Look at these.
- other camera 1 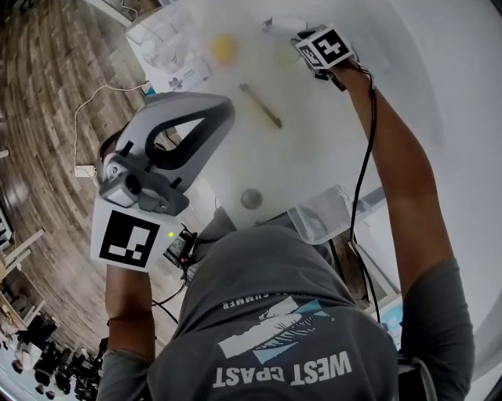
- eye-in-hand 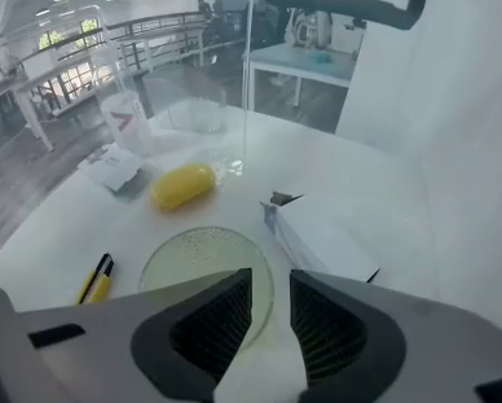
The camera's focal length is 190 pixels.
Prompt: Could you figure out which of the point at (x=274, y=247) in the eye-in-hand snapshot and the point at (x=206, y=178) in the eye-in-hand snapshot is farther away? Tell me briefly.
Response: It would be the point at (x=206, y=178) in the eye-in-hand snapshot.

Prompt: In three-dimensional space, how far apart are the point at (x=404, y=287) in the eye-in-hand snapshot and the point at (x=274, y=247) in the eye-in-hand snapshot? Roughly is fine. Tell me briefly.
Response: Roughly 21cm in a straight line.

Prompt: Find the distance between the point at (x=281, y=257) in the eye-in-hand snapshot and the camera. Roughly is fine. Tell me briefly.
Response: I'd say 28cm.

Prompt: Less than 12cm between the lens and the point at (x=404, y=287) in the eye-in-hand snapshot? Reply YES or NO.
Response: NO

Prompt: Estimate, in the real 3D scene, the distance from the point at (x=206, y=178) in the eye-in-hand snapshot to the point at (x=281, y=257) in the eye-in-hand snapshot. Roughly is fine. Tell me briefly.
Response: Close to 19cm.

